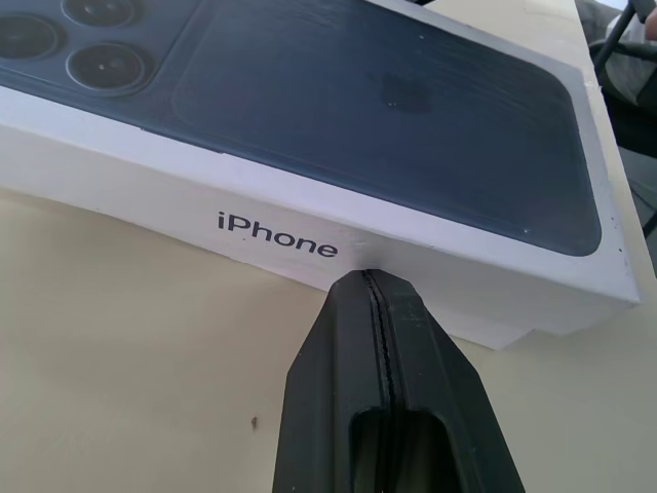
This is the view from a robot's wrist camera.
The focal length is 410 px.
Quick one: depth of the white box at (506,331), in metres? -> 0.115
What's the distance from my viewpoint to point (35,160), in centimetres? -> 9.0
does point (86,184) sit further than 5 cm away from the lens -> Yes.
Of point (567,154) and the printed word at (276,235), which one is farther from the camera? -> point (567,154)
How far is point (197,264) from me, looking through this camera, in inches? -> 4.8
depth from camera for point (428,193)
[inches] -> 3.7
